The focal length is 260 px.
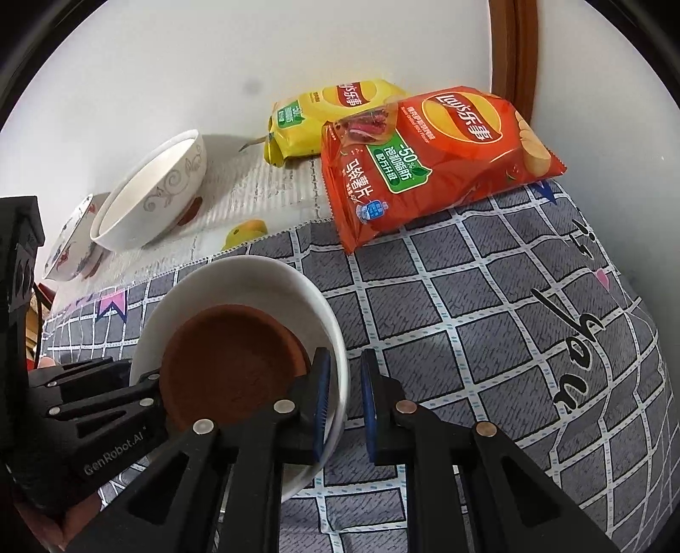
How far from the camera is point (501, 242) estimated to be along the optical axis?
16.3 centimetres

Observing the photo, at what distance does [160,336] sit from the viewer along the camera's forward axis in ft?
0.40

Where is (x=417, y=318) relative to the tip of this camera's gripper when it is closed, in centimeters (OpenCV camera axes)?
(4.0, -2.0, 1.5)

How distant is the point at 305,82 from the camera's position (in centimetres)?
27.3

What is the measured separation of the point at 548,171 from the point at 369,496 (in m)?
0.25

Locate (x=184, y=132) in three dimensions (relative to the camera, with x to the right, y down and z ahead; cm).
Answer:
(-22.7, -22.1, 26.7)

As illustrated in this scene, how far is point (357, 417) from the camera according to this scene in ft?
0.42

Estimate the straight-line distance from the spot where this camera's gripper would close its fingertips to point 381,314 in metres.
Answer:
0.04

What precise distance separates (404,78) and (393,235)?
0.29 meters

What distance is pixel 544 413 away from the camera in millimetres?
91

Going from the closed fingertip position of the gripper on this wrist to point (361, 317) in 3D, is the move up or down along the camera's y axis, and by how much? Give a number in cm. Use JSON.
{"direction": "up", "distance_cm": 2.1}

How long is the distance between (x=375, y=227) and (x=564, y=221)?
6.60 inches

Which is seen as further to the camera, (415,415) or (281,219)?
(281,219)

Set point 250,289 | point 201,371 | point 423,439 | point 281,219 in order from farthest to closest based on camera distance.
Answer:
1. point 281,219
2. point 250,289
3. point 201,371
4. point 423,439

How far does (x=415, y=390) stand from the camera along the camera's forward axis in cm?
12.7

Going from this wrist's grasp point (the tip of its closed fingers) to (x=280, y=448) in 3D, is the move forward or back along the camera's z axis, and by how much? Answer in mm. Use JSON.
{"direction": "back", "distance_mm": 69}

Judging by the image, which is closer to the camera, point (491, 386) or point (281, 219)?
point (491, 386)

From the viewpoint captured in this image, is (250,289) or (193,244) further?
(193,244)

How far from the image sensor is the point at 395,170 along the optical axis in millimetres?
149

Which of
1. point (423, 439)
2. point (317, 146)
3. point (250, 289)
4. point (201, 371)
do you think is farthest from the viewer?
point (317, 146)

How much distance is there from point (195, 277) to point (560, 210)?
0.28 meters

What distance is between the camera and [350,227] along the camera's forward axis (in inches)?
6.32

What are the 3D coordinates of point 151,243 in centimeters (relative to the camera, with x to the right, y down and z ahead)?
(-24.0, -5.7, 25.5)

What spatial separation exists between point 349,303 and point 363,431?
0.07m

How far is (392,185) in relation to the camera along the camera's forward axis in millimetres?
149

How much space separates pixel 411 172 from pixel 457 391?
130 millimetres

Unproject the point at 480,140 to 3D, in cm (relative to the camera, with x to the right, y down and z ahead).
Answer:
(9.5, -10.6, 14.5)
